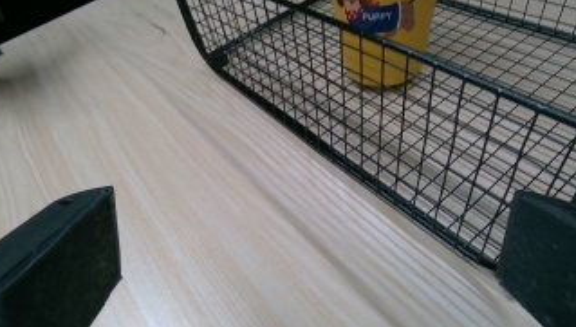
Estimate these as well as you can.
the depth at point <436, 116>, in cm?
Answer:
27.9 centimeters.
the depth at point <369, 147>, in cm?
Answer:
27.0 centimeters.
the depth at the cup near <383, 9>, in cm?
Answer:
24.8 centimeters.
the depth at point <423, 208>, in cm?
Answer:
22.9 centimeters.
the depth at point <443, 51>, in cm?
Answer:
32.4 centimeters.
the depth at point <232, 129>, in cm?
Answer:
30.9 centimeters.
